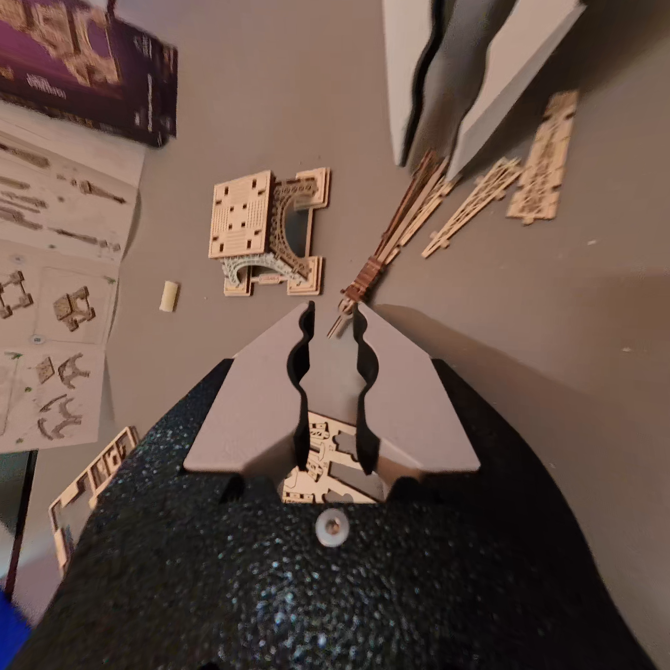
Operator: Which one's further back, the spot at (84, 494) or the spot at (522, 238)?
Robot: It's the spot at (84, 494).
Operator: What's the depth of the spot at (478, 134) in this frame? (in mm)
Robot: Looks like 126 mm.
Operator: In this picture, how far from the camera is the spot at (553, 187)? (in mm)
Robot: Estimated at 134 mm.
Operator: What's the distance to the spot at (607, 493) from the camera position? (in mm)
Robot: 120 mm or so.
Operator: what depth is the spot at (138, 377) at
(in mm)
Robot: Maybe 262 mm.
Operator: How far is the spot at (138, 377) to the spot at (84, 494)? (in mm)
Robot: Around 145 mm, point to point.
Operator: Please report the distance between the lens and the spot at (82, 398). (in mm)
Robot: The depth is 261 mm.
